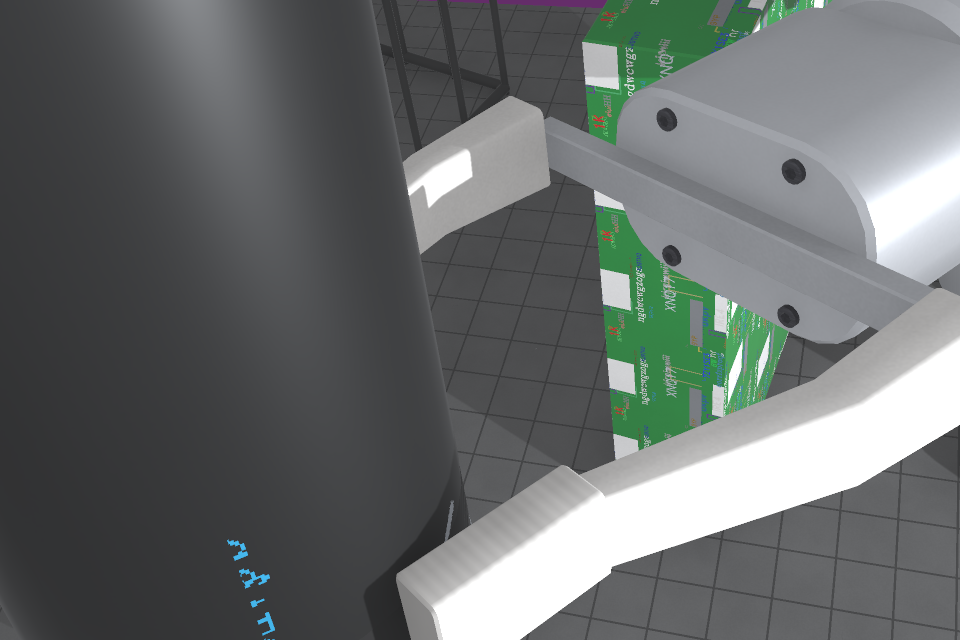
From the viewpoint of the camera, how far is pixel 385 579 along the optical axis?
6.59 inches

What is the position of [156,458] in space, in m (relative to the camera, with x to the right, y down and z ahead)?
(-0.038, 0.016, 0.137)

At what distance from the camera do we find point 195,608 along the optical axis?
152mm

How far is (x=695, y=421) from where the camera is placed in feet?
1.746

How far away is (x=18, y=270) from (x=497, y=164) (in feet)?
0.532

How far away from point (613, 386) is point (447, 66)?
407 mm

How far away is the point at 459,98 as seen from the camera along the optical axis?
80.2cm

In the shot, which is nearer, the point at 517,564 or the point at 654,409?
the point at 517,564

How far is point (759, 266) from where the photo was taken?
236 millimetres

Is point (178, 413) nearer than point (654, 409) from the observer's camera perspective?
Yes

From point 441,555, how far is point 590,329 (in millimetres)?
531

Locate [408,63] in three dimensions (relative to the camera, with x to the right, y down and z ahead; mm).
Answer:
(-55, -197, 895)

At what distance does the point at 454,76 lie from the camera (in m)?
0.789

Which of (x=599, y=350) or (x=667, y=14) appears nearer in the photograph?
(x=667, y=14)

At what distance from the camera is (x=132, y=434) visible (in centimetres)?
13.4

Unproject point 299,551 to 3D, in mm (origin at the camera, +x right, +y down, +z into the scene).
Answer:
(-24, 31, 154)

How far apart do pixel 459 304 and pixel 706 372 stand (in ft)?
0.808

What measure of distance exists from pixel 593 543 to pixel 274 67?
0.295 feet

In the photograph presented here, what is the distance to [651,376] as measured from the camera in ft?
1.709

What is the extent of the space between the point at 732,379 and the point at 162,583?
0.402 meters

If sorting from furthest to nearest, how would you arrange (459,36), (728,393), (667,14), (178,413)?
(459,36) > (728,393) > (667,14) > (178,413)

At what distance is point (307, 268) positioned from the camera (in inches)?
5.34

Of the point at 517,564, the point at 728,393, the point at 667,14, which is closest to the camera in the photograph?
the point at 517,564
